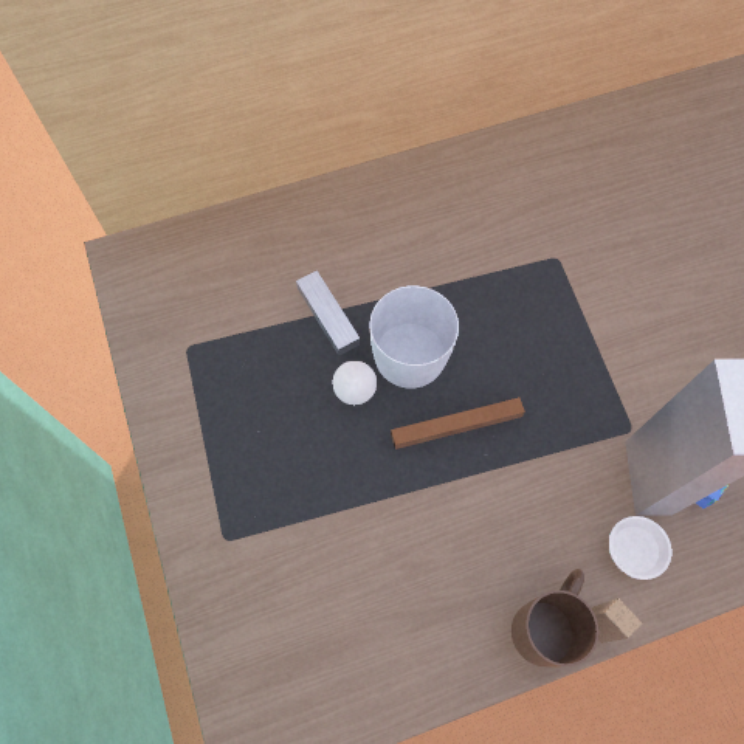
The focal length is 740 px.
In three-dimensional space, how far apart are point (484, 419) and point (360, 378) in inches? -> 6.1
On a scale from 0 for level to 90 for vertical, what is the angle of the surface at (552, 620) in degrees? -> 0
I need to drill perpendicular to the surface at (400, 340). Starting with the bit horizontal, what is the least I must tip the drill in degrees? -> 90
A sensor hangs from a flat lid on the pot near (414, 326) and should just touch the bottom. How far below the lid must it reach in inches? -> 3.3
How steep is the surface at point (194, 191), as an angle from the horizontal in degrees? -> 90
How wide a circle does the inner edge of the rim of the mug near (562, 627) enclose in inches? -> 2.6
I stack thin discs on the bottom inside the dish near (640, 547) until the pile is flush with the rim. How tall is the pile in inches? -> 0.5
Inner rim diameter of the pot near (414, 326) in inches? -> 3.9
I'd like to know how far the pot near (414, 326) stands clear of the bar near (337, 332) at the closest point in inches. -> 0.7
